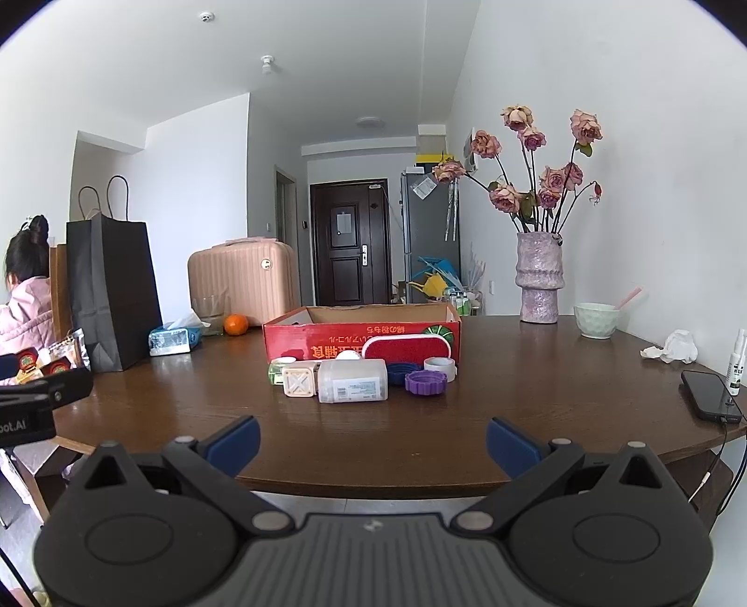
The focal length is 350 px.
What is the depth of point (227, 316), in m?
0.890
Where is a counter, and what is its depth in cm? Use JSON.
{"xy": [514, 402], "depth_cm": 39.0}
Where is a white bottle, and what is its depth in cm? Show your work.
Position in the image: (354, 382)
Endpoints: (318, 381), (386, 377)
Apparent span = √((386 - 318)² + (381 - 377)²) = 68 px
True span ≈ 8.2 cm
Depth = focal length × true span / apparent span = 350 × 8.2 / 68 = 42.2 cm
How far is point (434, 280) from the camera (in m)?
3.005
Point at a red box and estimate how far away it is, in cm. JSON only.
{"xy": [327, 339], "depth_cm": 55.6}
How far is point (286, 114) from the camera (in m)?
3.273
